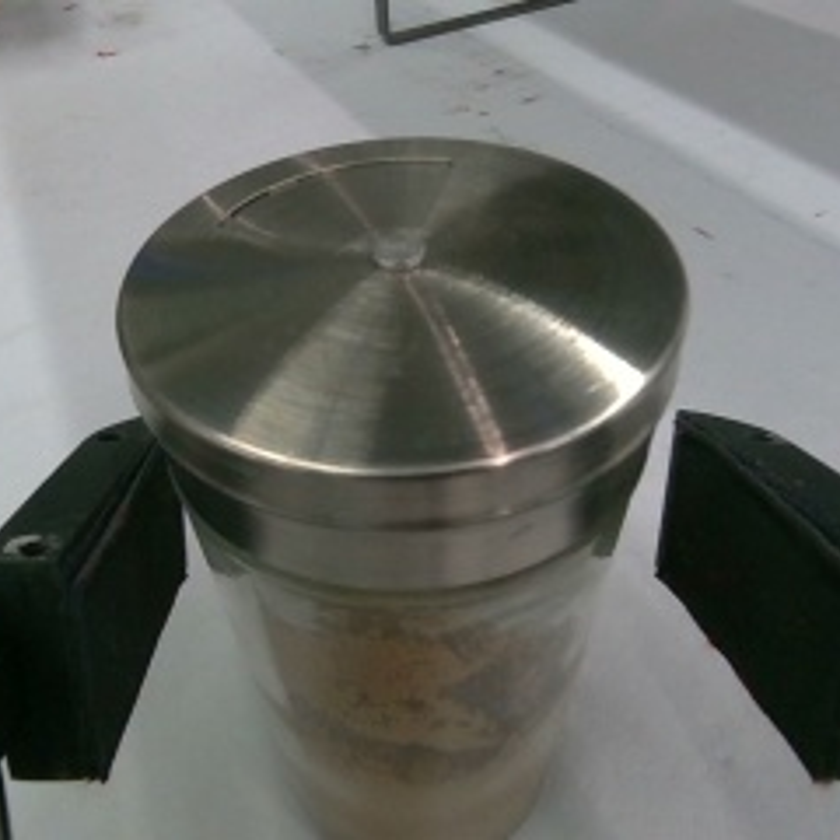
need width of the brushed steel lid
The brushed steel lid is approximately 3.9 cm in width.

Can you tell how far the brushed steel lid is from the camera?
From the viewpoint of this photo, the brushed steel lid is 6.3 cm away.

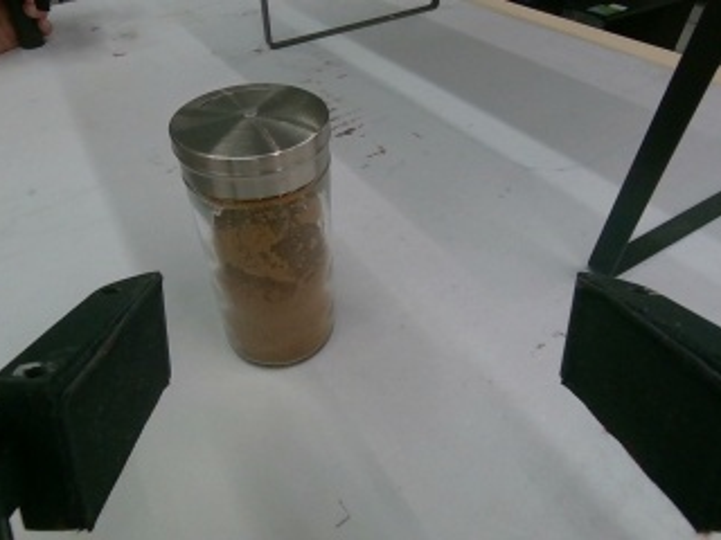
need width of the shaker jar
The shaker jar is approximately 4.2 cm in width.

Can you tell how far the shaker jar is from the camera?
From the viewpoint of this photo, the shaker jar is 14.3 cm away.

